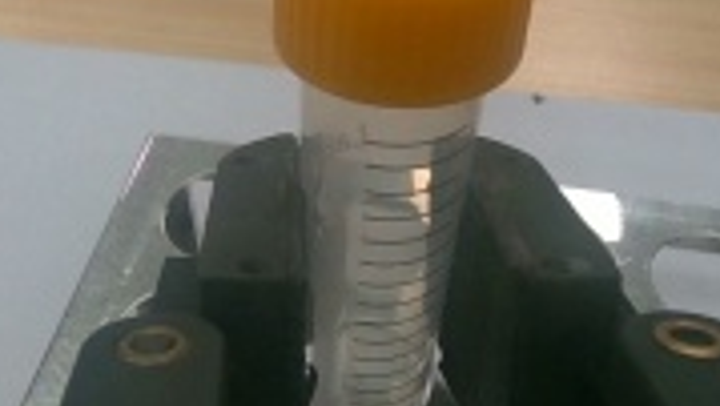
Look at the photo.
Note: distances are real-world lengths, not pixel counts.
Pixel (701, 98) lies at a distance from pixel (392, 134) of about ten inches.
Pixel (110, 263) lies at a distance from pixel (573, 166) of about six inches.
Pixel (134, 102) lies at a distance from pixel (343, 50) of about eight inches.
Of the two, pixel (134, 102) and pixel (343, 50), the farther is pixel (134, 102).
The estimated depth of pixel (573, 166) from the camera is ten inches.
